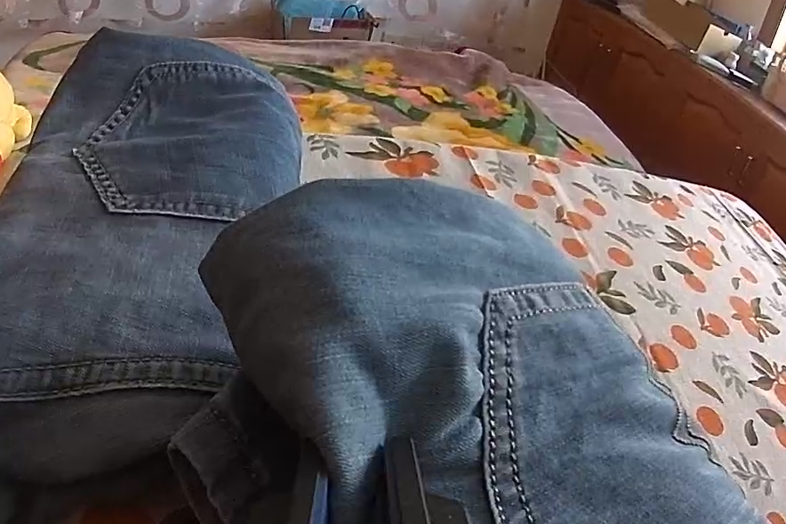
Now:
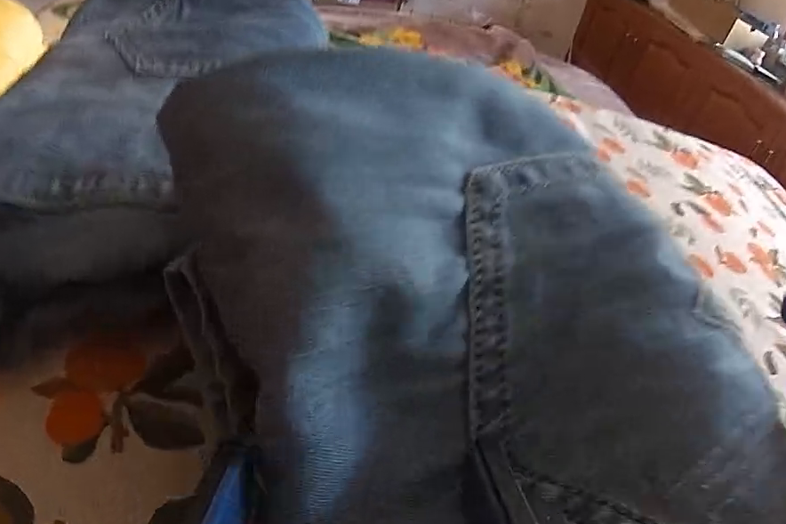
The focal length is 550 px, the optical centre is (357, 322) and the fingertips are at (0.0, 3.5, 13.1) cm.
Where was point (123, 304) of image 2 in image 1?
[124, 483]
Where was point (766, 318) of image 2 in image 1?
[749, 382]
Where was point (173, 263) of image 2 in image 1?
[175, 437]
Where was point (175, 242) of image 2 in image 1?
[172, 423]
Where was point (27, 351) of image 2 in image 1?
out of view
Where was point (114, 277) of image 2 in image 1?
[114, 469]
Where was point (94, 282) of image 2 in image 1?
[96, 475]
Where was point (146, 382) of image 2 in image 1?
out of view
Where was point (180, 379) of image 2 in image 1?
out of view
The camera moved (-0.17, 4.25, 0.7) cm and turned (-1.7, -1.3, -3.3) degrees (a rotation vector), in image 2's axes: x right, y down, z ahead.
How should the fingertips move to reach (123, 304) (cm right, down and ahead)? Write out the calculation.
In image 1: (124, 483)
Lens distortion: too large to triangulate
Depth ≈ 14.8 cm
Right of the camera ≈ -6.8 cm
Down from the camera ≈ -0.5 cm
From the fingertips = (right, down, depth) − fingertips = (-6.8, -0.5, 14.8) − (0.0, 3.5, 13.1) = (-6.8, -4.0, 1.7) cm
Would closing now pinch that exact spot? no
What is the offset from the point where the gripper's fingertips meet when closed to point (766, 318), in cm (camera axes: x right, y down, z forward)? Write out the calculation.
In image 1: (749, 382)
Lens distortion: too large to triangulate
Depth ≈ 24.5 cm
Right of the camera ≈ 22.9 cm
Down from the camera ≈ -0.2 cm
From the fingertips = (right, down, depth) − fingertips = (22.9, -0.2, 24.5) − (0.0, 3.5, 13.1) = (22.9, -3.7, 11.4) cm
Would closing now pinch that exact spot? no
